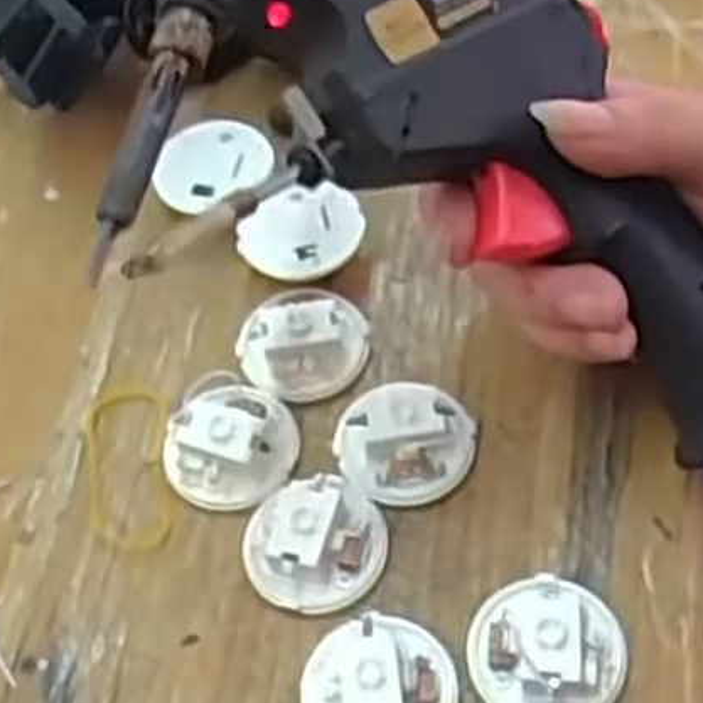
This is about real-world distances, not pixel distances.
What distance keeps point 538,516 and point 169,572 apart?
0.338 ft

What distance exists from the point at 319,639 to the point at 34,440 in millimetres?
108

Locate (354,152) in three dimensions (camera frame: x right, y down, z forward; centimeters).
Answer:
(0.1, -4.6, 29.6)

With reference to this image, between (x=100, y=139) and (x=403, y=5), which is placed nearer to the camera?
(x=403, y=5)

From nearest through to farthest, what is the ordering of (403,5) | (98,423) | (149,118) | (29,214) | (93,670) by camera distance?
(149,118), (403,5), (93,670), (98,423), (29,214)

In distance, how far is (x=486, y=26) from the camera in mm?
313

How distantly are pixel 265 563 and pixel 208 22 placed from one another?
14.3cm

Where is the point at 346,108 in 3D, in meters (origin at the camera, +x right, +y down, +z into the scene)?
(-0.001, -0.055, 0.291)

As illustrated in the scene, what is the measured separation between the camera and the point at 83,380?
0.391 m

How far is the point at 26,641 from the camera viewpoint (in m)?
0.347

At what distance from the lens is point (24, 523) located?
1.202ft

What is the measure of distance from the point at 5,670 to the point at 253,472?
8.4cm

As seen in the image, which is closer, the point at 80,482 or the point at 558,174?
the point at 558,174

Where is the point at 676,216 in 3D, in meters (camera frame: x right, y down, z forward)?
(0.082, -0.034, 0.324)

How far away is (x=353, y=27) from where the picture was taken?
0.293 metres

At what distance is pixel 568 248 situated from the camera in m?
0.321

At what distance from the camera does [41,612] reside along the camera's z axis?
13.83 inches

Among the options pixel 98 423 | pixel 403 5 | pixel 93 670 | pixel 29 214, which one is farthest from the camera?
pixel 29 214

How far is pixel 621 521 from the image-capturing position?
1.147 ft

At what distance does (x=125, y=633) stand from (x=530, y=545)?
11.1 centimetres

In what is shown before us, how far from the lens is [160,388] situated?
385 mm

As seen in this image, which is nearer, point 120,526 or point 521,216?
point 521,216

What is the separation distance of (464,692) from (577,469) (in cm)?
7.1
